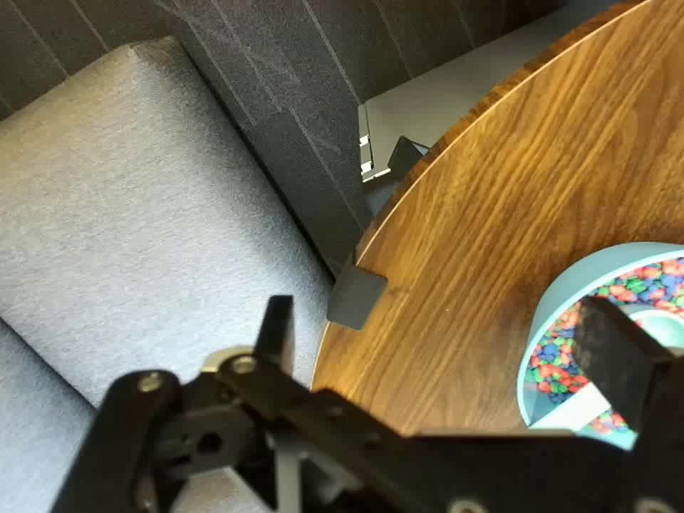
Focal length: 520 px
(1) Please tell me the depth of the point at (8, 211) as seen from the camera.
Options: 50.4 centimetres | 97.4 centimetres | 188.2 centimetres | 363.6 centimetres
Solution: 97.4 centimetres
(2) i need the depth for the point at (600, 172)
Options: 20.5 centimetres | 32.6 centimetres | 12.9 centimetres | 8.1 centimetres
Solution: 32.6 centimetres
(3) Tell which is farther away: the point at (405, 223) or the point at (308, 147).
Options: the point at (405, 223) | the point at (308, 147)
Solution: the point at (308, 147)
